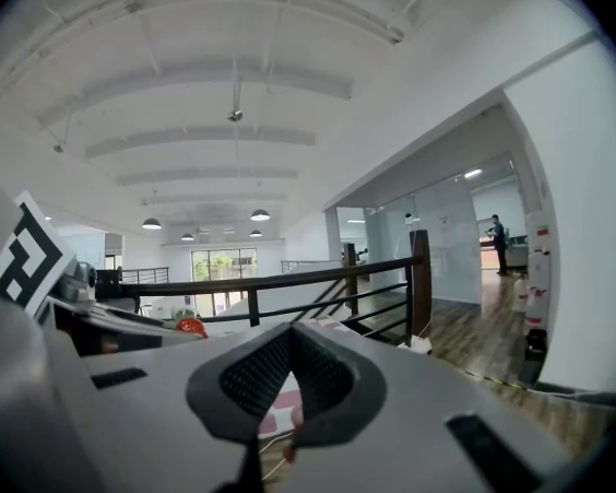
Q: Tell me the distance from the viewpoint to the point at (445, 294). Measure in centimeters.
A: about 278.0 centimeters
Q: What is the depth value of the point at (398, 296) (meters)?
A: about 3.567 meters
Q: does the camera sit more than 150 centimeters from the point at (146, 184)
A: yep
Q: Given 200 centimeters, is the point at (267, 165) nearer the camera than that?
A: nope
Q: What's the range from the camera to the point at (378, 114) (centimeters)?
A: about 164.5 centimeters
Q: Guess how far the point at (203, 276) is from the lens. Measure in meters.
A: about 5.111 meters
